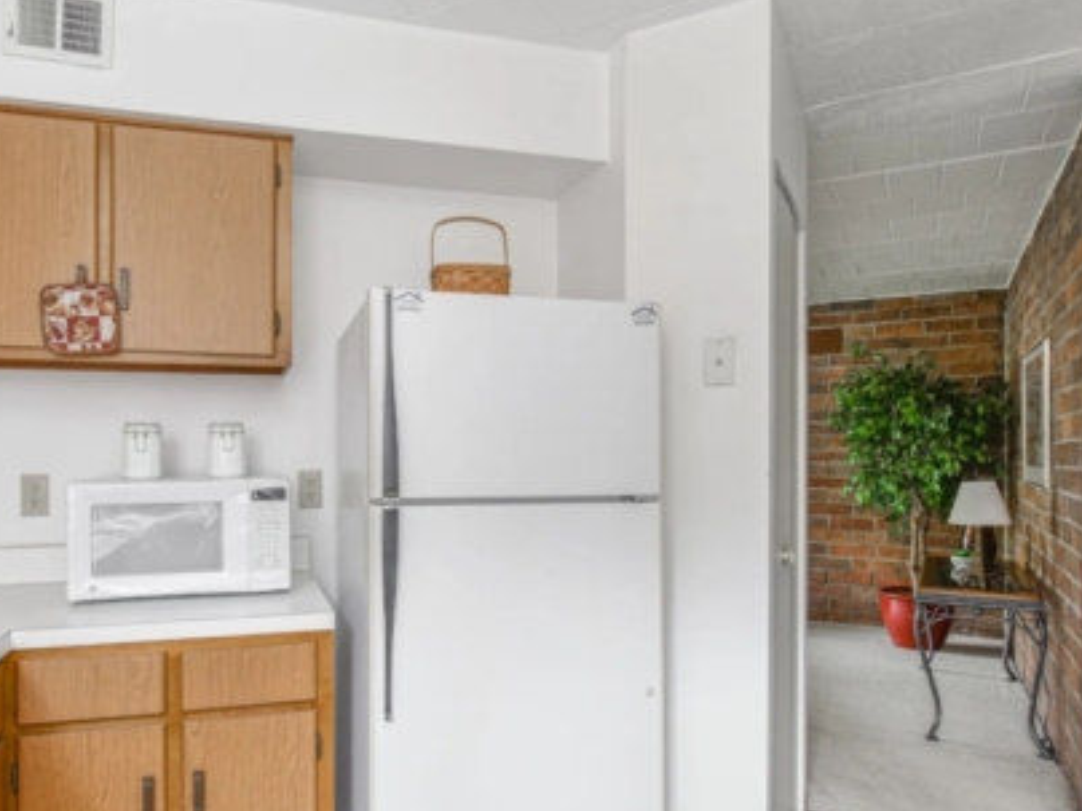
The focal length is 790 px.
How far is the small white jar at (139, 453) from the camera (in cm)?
211.9
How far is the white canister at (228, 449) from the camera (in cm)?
218.0
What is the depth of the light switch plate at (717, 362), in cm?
206.2
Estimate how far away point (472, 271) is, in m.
2.111
